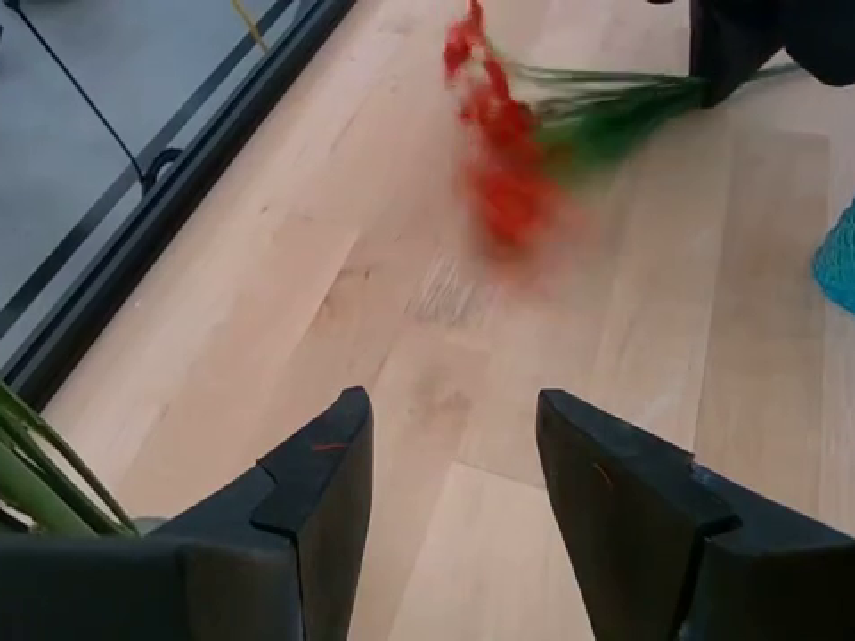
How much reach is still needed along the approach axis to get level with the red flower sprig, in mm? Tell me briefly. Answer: Around 249 mm to go.
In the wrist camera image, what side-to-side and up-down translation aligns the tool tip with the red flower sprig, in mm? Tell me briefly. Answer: The move is 53 mm right and 13 mm up.
